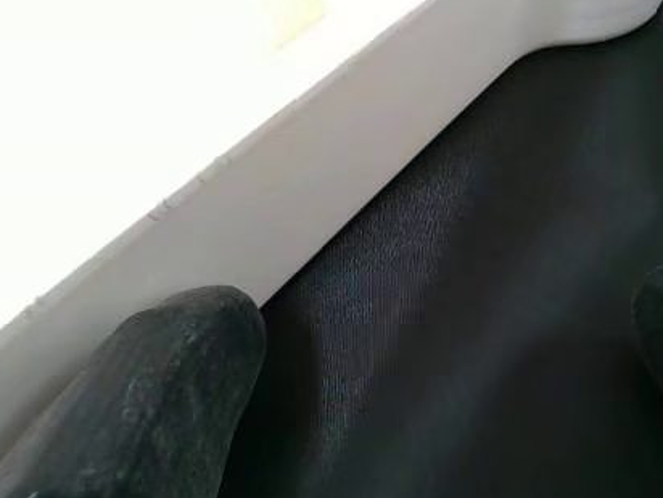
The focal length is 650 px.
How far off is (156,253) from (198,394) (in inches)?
0.80

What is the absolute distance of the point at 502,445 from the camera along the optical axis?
9.8 cm

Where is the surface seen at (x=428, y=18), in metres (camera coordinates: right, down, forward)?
(0.015, -0.034, 0.096)

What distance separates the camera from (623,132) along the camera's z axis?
13.3cm

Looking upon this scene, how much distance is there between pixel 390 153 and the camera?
117 millimetres

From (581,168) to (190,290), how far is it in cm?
8.4

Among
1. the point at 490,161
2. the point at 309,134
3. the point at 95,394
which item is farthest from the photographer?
the point at 490,161

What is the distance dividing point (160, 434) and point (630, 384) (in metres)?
0.073

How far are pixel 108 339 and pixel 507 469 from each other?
6.0 cm

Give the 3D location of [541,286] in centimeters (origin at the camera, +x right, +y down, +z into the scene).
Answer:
(3.7, 0.7, 11.2)

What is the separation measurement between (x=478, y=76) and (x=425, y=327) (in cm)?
5.4

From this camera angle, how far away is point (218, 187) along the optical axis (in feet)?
0.276

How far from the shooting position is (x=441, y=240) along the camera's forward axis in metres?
0.119

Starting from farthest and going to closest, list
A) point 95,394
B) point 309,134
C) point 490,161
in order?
point 490,161, point 309,134, point 95,394

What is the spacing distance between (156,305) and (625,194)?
3.48 inches

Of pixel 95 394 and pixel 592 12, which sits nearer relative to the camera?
pixel 95 394

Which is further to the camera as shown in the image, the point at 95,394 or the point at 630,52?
the point at 630,52

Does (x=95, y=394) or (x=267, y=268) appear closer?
(x=95, y=394)

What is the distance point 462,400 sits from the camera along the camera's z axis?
0.336ft

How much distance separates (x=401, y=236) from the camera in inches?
4.74

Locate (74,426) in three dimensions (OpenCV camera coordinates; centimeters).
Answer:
(-2.3, 1.6, 6.1)

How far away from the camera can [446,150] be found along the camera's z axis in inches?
5.19

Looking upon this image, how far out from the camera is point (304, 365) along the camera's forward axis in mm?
109
